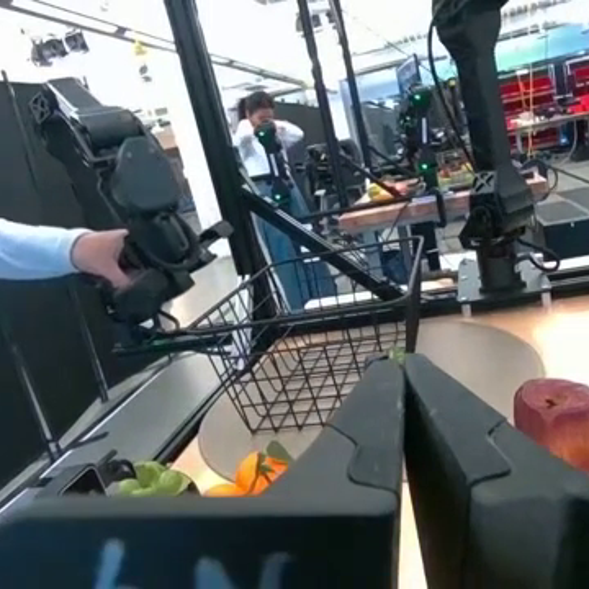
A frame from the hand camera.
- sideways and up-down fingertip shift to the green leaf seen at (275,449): 2.8 inches left; 8.3 inches down
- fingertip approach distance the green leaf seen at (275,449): 10.2 inches
